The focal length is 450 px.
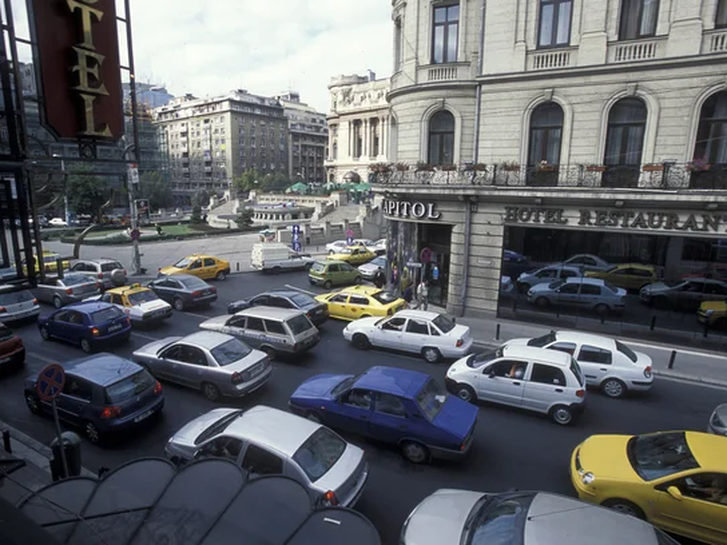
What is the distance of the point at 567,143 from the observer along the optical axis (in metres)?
17.2

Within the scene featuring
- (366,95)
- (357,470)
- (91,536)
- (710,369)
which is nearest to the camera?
(91,536)

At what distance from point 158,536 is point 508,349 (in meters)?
8.98

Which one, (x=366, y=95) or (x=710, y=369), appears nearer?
(x=710, y=369)

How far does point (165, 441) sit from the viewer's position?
31.4ft

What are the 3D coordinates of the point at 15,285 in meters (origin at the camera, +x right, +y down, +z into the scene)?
(-4.94, 0.18, 6.43)

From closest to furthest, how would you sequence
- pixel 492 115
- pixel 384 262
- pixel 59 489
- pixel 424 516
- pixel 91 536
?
1. pixel 91 536
2. pixel 59 489
3. pixel 424 516
4. pixel 492 115
5. pixel 384 262

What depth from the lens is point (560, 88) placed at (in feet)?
56.0

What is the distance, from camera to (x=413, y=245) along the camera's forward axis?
21497 millimetres

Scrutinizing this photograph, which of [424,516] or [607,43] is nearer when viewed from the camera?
[424,516]

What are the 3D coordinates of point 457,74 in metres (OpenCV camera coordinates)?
(3.96, -8.32, 18.71)

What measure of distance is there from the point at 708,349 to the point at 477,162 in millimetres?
10956

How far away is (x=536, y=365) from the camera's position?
10.3 meters

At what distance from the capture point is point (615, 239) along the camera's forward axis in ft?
56.5

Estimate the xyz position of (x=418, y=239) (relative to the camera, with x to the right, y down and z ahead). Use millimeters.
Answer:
(2680, -1581, 21540)

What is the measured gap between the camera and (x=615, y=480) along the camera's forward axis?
683 centimetres

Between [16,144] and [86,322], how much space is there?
31.9 ft

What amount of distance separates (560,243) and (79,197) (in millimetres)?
47722

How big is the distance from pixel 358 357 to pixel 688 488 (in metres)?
9.46

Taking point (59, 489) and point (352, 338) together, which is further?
point (352, 338)

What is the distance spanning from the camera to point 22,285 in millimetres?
6442

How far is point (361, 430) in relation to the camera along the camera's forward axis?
9072 mm

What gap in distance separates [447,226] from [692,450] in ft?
48.6
